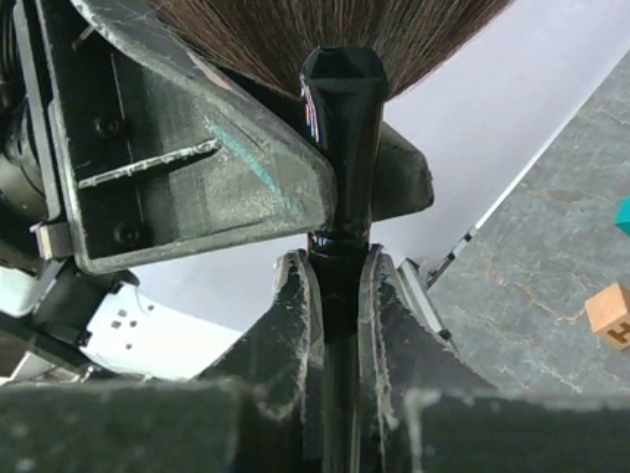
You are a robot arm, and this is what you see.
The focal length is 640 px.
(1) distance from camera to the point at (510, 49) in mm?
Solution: Maybe 697 mm.
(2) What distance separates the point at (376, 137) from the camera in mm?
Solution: Maybe 126 mm.
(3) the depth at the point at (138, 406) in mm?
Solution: I'd estimate 34 mm.
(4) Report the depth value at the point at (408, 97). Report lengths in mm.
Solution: I'd estimate 712 mm.
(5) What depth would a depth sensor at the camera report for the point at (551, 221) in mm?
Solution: 588 mm, roughly.
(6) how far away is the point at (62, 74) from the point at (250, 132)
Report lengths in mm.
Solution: Just about 69 mm.
